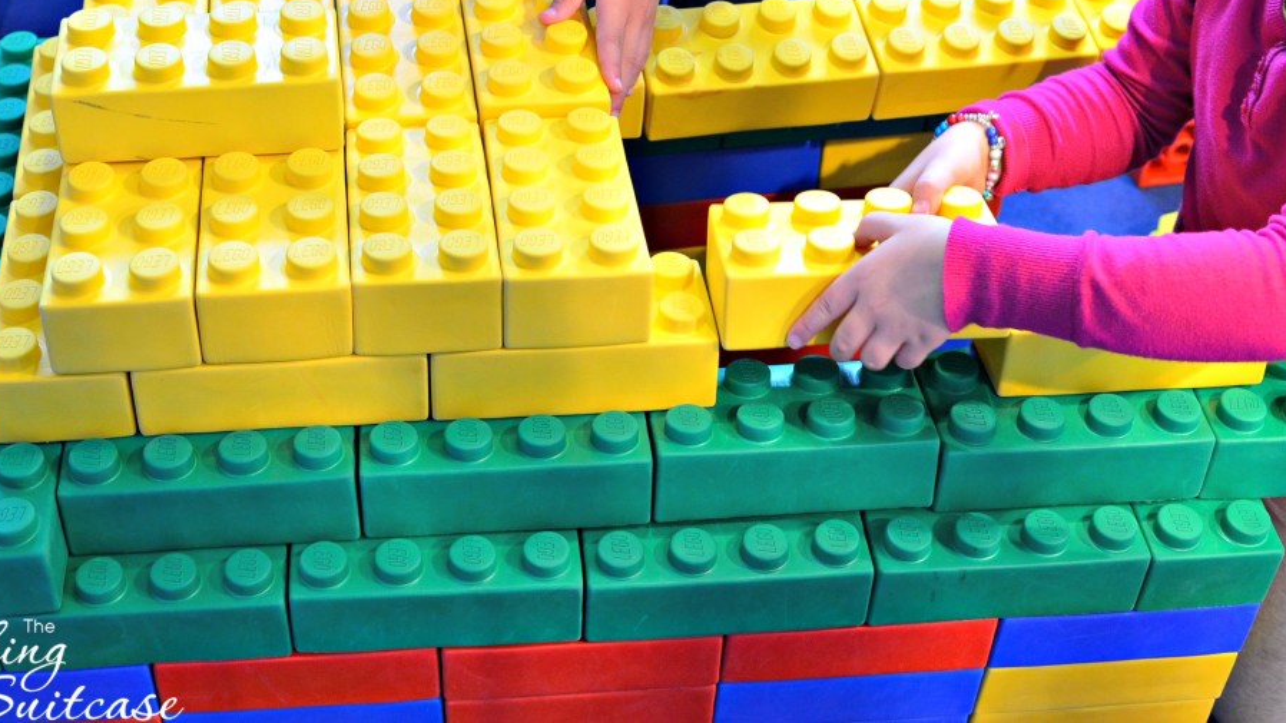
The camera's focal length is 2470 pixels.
1. Does the beaded bracelet measure wider than 0.1 m across? Yes or no?
no
2. camera to the yellow lego brick @ (196, 80) distance pls
Round it.
I'd say 1.7 m.
3. Please estimate the real-world length of the blue lego brick @ (1123, 637), taking its longest visible dimension. Round it.
Roughly 0.2 m at its longest.
4. How long is the yellow lego brick @ (196, 80) in actual size? Round it.
It's 0.2 m long.
5. How long would the red lego brick @ (301, 680) be if I held it up to a ruler? Round it.
around 0.2 m
